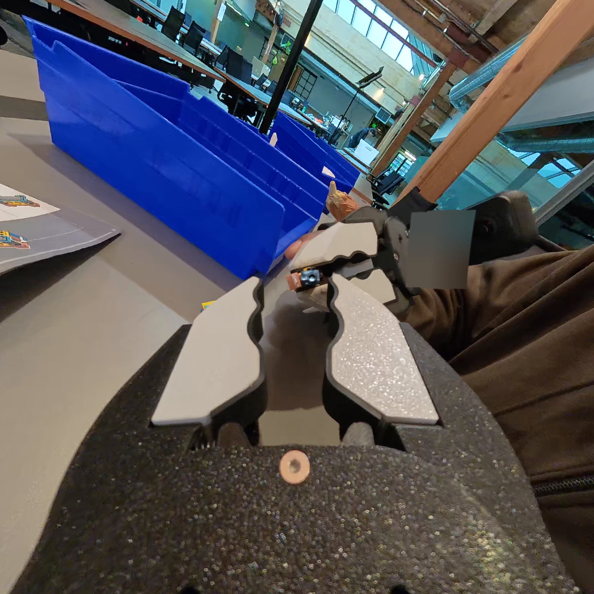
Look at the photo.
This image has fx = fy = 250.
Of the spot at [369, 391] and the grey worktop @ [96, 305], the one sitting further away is the grey worktop @ [96, 305].
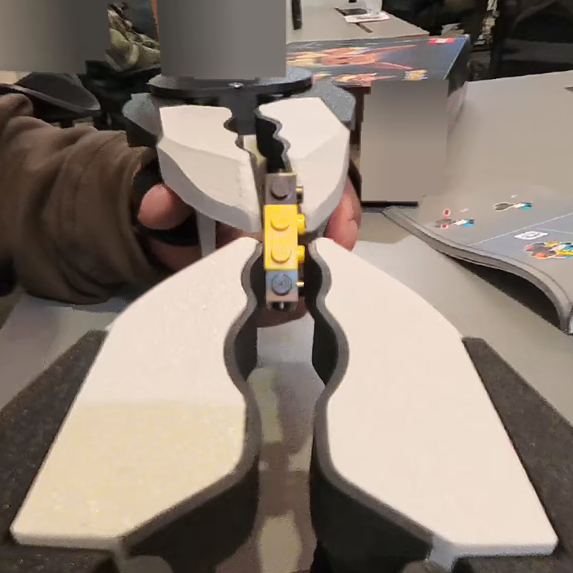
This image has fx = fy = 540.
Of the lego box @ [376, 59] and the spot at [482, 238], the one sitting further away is the lego box @ [376, 59].
